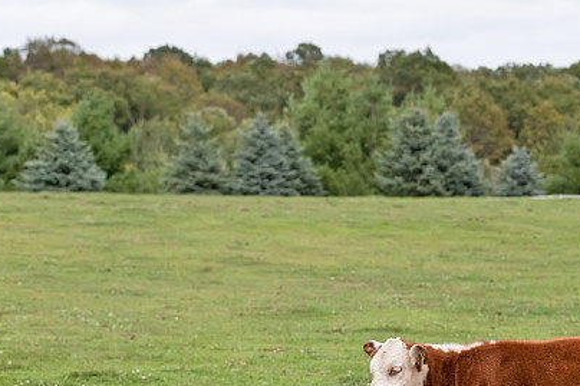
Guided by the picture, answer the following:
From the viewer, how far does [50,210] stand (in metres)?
41.8

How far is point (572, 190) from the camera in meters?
65.7

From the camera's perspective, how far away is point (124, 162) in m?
67.3

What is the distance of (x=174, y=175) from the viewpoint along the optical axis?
198 ft

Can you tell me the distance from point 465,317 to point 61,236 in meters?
17.0

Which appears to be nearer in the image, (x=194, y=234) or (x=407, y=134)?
(x=194, y=234)

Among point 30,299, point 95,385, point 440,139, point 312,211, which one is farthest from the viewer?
point 440,139

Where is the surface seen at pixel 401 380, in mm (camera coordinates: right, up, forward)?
(953, -1617, 9429)

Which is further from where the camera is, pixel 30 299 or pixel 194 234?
pixel 194 234

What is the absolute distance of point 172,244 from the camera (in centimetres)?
3591

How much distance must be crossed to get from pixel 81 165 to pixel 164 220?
16763mm

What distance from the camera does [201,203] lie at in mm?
45567

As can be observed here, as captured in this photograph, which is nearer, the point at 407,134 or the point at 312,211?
the point at 312,211

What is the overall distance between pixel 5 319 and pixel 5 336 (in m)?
2.23

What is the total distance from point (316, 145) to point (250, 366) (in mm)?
54243

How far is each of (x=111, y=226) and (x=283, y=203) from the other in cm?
967

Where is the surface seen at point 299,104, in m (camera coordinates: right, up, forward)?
(0.70, 6.31, 79.81)

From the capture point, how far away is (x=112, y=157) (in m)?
65.2

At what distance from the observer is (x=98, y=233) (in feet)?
122

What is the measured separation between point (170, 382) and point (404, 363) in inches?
347

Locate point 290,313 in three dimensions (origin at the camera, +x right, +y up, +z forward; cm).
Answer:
(1, -274, 2522)

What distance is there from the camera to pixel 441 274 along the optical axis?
31.3 metres

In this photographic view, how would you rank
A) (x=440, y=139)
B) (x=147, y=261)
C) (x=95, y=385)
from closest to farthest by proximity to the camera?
(x=95, y=385) → (x=147, y=261) → (x=440, y=139)
